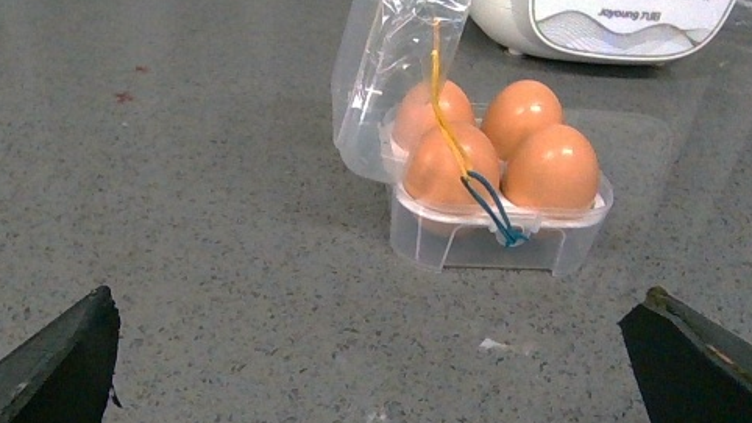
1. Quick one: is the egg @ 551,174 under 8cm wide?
Yes
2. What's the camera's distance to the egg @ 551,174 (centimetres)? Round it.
27cm, roughly.
